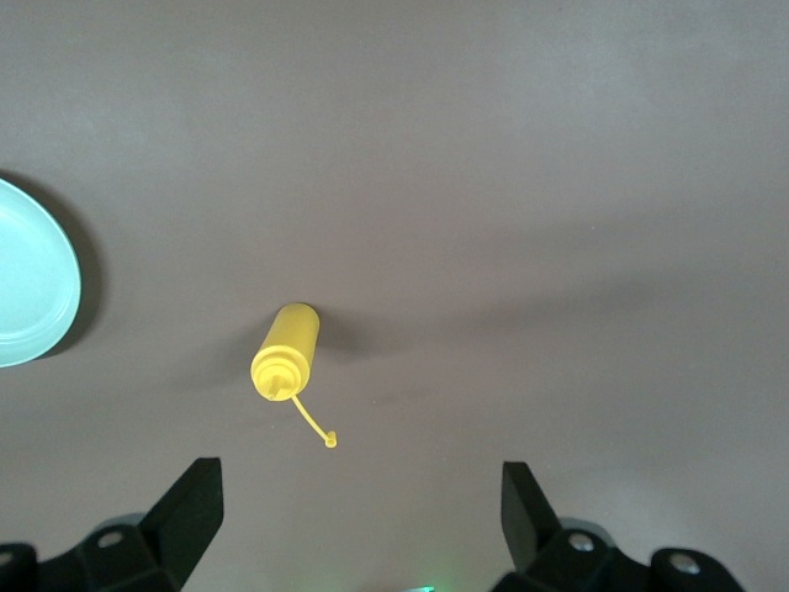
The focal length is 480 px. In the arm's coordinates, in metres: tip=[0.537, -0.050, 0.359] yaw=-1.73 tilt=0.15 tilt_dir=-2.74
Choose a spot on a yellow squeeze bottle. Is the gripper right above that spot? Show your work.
Yellow squeeze bottle: at (284, 360)
Going straight down, the gripper lands at: (356, 272)
Gap right in the picture ~ -0.061 m
Gap up in the picture ~ -0.046 m
Picture right, in the arm's axes = (cos(yaw), sin(yaw)) = (cos(-1.73), sin(-1.73)) = (-0.159, -0.987)
Picture up, in the arm's axes = (-sin(yaw), cos(yaw)) = (0.987, -0.159)
Move = gap right * picture right + gap up * picture up = -0.061 * (-0.159, -0.987) + (-0.046) * (0.987, -0.159) = (-0.036, 0.068) m
Target = tip + move = (0.537, -0.050) + (-0.036, 0.068) = (0.501, 0.018) m
Distance to move = sqrt((-0.036)**2 + 0.068**2) = 0.077 m
Lined up (within 0.02 m)? 0.077 >= 0.02, so no
